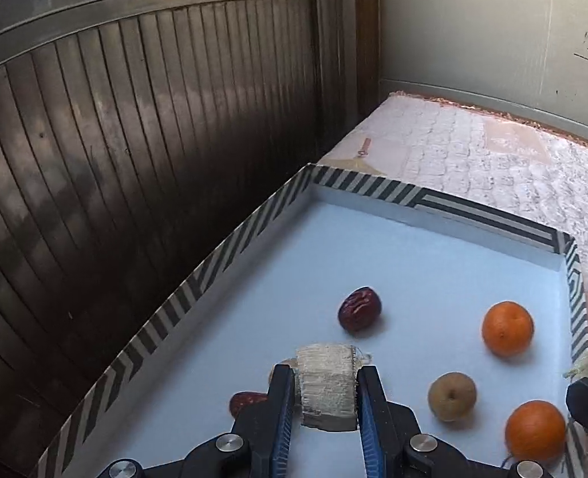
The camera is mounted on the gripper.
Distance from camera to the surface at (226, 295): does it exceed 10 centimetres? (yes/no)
yes
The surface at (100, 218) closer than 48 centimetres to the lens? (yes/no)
yes
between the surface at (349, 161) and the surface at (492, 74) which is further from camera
surface at (492, 74)
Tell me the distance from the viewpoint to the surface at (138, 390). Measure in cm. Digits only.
16.7
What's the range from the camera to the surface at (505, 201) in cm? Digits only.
30.0
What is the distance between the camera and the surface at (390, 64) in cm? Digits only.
72.8
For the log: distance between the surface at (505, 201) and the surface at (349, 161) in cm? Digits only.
17.0
